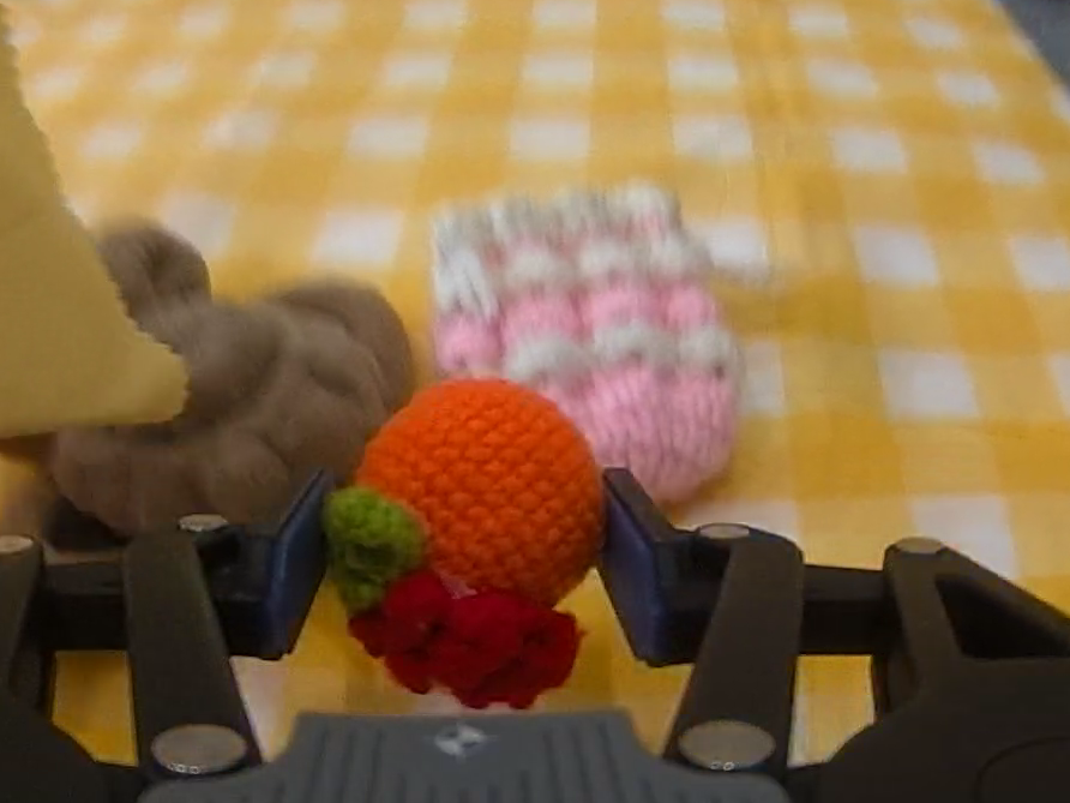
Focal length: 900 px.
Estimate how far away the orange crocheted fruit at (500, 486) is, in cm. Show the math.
True size ≈ 2.5 cm
Endpoints: (427, 551), (571, 424)
Size in pixels = √((571 − 427)² + (551 − 424)²) = 192 px
Distance = focal length × true size ÷ size in pixels = 900 × 2.5 ÷ 192 = 11.7 cm
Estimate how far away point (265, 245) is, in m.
0.298
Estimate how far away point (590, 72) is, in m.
0.358
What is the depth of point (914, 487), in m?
0.209
